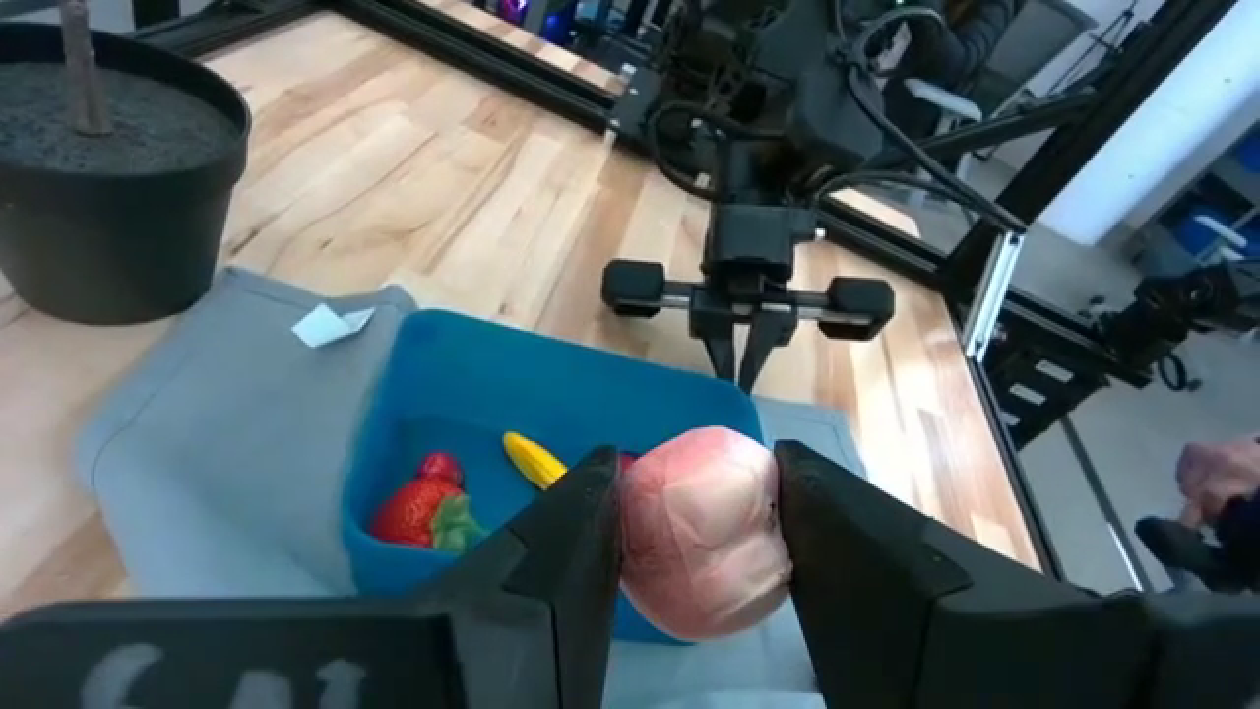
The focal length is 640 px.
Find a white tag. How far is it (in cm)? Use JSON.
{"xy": [321, 327], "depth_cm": 35.6}
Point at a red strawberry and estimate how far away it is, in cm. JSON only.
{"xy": [440, 465], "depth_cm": 32.0}
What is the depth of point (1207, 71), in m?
3.081
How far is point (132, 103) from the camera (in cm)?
29.9
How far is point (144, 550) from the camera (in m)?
0.249
